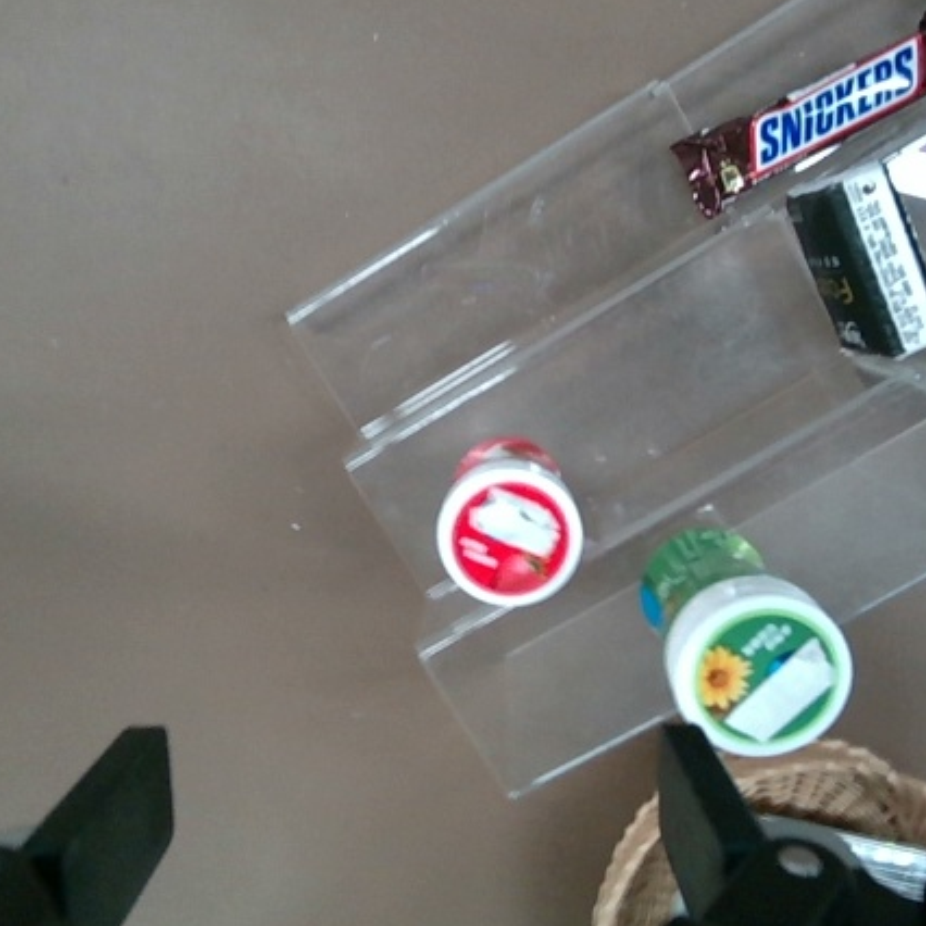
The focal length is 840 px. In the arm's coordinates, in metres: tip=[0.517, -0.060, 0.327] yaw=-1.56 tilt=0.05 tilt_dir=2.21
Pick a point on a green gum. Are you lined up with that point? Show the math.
Green gum: at (748, 646)
Spot straight below the gripper: (463, 519)
Error right in the image ≈ 0.090 m
Error up in the image ≈ -0.027 m
Image right, in the arm's axes = (cos(yaw), sin(yaw)) = (cos(-1.56), sin(-1.56)) = (0.011, -1.000)
Image up, in the arm's axes = (-sin(yaw), cos(yaw)) = (1.000, 0.011)
Move = error right * image right + error up * image up = 0.090 * (0.011, -1.000) + (-0.027) * (1.000, 0.011) = (-0.026, -0.090) m
Target = tip + move = (0.517, -0.060) + (-0.026, -0.090) = (0.491, -0.150) m
Length of the move = sqrt((-0.026)^2 + (-0.090)^2) = 0.094 m
Lined up (within 0.02 m)? 0.094 >= 0.02, so no
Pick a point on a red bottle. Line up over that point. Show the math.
Red bottle: at (509, 524)
Spot straight below the gripper: (463, 519)
Error right in the image ≈ 0.017 m
Error up in the image ≈ -0.002 m
Image right, in the arm's axes = (cos(yaw), sin(yaw)) = (cos(-1.56), sin(-1.56)) = (0.011, -1.000)
Image up, in the arm's axes = (-sin(yaw), cos(yaw)) = (1.000, 0.011)
Move = error right * image right + error up * image up = 0.017 * (0.011, -1.000) + (-0.002) * (1.000, 0.011) = (-0.002, -0.017) m
Target = tip + move = (0.517, -0.060) + (-0.002, -0.017) = (0.515, -0.077) m
Length of the move = sqrt((-0.002)^2 + (-0.017)^2) = 0.017 m
Lined up to begin with (within 0.02 m)? 0.017 < 0.02, so yes
